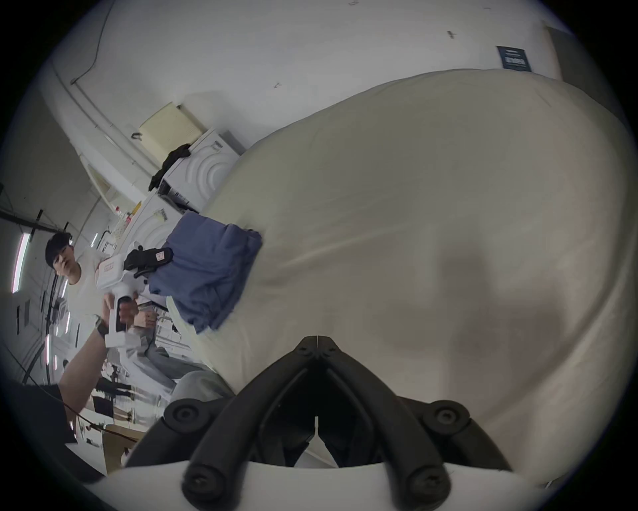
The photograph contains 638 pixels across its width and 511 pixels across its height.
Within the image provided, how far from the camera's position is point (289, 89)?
2.671 feet

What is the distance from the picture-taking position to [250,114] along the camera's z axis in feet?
3.368

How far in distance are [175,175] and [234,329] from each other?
46.03 inches

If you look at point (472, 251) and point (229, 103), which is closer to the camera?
point (472, 251)

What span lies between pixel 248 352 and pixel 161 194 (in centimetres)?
121.6

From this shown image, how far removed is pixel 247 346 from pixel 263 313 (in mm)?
52

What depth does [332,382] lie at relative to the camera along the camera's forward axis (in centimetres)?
7.0

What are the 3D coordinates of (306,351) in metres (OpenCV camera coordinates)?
(-0.006, 0.047, 0.086)

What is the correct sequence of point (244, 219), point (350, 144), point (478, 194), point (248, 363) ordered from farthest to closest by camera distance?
point (244, 219)
point (350, 144)
point (248, 363)
point (478, 194)

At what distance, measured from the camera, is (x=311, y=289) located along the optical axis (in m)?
0.214

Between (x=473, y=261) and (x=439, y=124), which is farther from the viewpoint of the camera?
(x=439, y=124)

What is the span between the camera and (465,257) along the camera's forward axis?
0.441 feet

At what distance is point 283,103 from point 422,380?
4.395 feet

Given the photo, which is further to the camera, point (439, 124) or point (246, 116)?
point (246, 116)

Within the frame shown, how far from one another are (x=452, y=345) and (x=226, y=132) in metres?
1.768

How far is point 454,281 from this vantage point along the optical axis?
131 mm

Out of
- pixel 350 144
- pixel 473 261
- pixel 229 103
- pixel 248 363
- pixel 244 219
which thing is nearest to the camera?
pixel 473 261

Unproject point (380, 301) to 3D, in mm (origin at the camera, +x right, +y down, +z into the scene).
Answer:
(55, 41, 162)

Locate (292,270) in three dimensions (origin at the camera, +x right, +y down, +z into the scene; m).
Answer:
(-0.035, 0.019, 0.247)

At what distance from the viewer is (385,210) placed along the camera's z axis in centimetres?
21.3

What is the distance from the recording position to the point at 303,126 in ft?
2.384

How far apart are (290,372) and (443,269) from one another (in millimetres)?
146

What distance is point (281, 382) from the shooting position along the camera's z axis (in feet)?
0.206
